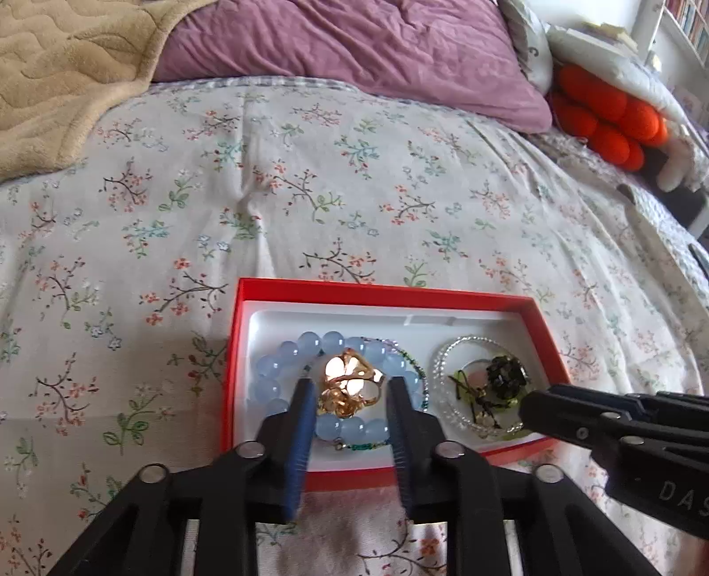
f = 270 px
Tell me whether the purple pillow @ x=354, y=44 is closer to the camera than the gold ornament @ x=349, y=390.
A: Yes
B: No
Answer: B: No
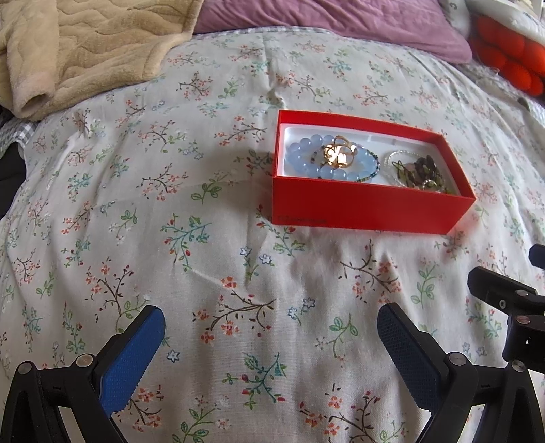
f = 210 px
Tell me whether the spot at x=136, y=259 is closer to the camera than the spot at x=134, y=160.
A: Yes
B: No
Answer: A: Yes
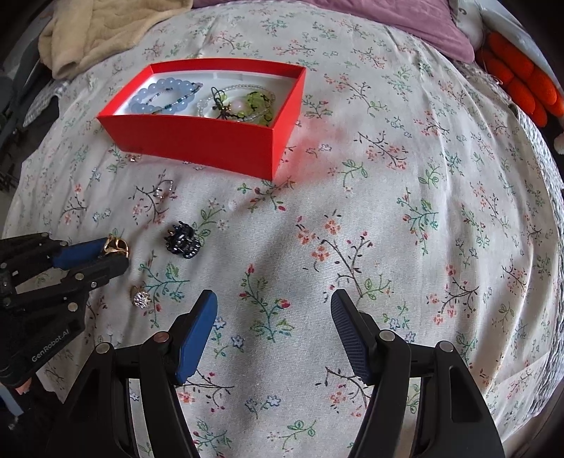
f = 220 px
Tell me whether the spot at x=388, y=276 is closer to the camera than the spot at x=314, y=366.
A: No
B: Yes
Answer: A: No
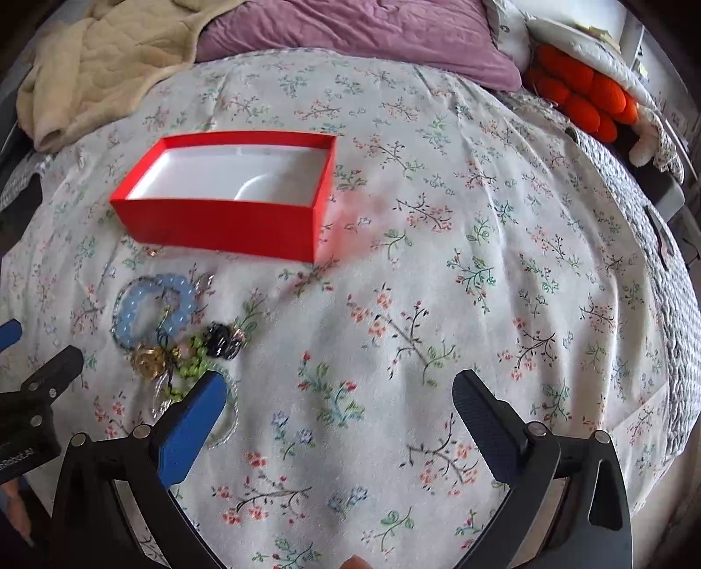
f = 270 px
Tell me whether the floral sheet @ x=438, y=262 is closer to the camera than the spot at x=438, y=377.
A: Yes
B: No
Answer: B: No
